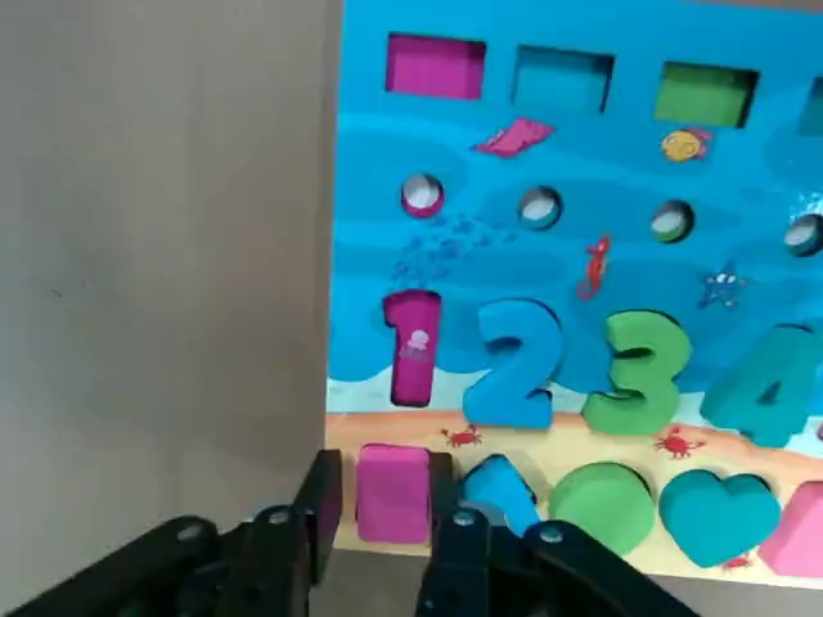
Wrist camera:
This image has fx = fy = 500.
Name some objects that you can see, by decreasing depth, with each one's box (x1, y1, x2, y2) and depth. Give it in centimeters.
1. teal heart block: [658, 469, 782, 568], 16.6 cm
2. green circle block: [549, 463, 655, 555], 16.4 cm
3. pink block: [356, 445, 430, 544], 16.1 cm
4. blue block: [463, 455, 540, 537], 16.1 cm
5. magenta number one: [383, 289, 441, 407], 15.2 cm
6. green number three: [583, 311, 691, 434], 15.2 cm
7. blue number two: [463, 300, 563, 428], 14.9 cm
8. blue puzzle board: [328, 0, 823, 413], 13.9 cm

